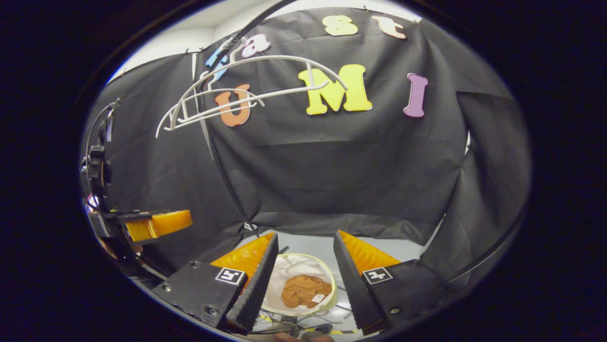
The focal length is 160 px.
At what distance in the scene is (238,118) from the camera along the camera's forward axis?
74.0 cm

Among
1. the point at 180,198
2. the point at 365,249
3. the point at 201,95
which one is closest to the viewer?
the point at 365,249

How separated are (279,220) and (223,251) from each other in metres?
0.711

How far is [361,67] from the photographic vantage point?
50.6 cm

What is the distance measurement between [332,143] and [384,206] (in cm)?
58.2

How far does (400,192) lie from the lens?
2.606ft

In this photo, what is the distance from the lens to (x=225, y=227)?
1.008m

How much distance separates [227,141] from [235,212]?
541 mm

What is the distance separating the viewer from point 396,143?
0.665 meters

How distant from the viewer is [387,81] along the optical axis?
50.9 cm

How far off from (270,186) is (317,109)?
0.591 meters

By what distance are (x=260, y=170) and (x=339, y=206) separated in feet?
1.836

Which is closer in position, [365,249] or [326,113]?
[365,249]

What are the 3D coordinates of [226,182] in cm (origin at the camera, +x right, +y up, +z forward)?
(-48.5, -5.8, 84.9)

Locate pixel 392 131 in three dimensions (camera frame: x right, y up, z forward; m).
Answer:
(0.435, 0.239, 0.638)

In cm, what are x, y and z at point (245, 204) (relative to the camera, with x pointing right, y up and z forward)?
(-41.1, -23.2, 97.3)

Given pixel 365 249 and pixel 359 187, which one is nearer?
pixel 365 249

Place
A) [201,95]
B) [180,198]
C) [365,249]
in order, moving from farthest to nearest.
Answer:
[180,198], [201,95], [365,249]

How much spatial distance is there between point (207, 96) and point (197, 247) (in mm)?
1321

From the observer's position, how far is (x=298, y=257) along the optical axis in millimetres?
391

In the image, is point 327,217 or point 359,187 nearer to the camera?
point 359,187

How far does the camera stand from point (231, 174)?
0.893 metres

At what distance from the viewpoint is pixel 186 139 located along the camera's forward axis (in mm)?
709
